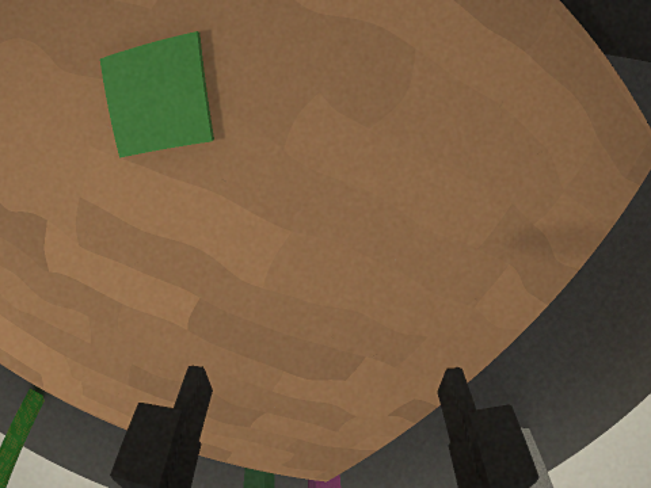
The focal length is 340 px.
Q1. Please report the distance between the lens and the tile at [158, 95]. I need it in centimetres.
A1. Around 17.0 cm

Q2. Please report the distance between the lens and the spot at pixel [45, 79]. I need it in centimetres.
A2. Around 15.6 cm

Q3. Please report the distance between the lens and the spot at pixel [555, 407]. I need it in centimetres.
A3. Around 183.1 cm

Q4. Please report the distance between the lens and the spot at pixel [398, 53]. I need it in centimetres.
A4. Around 17.0 cm

